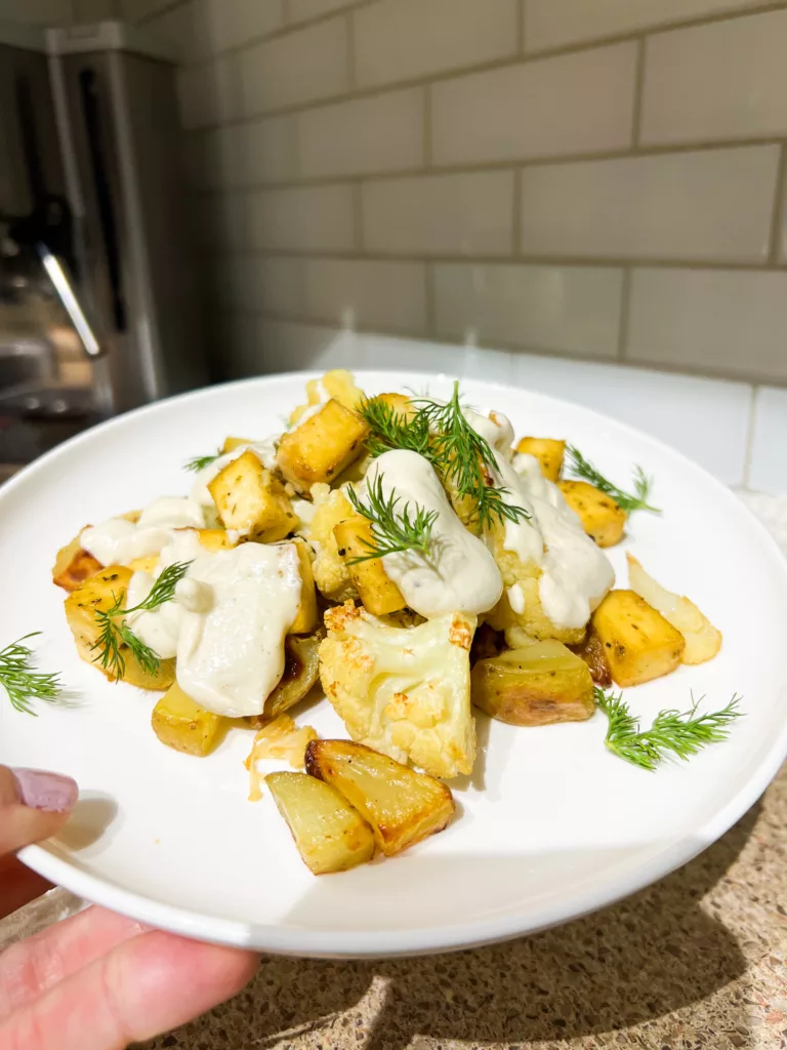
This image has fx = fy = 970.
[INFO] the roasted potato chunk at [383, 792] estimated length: 1.6 inches
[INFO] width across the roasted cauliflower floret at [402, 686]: 1.8 inches
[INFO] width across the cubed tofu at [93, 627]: 1.1 inches
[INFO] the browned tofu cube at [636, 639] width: 1.1 inches
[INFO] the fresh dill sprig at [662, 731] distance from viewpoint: 10.1 inches
